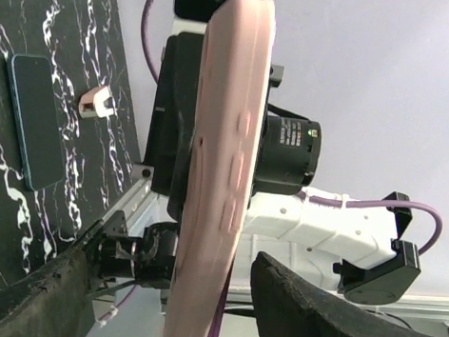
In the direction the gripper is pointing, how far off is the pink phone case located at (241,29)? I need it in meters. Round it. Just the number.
0.02
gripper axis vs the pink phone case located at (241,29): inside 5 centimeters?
no
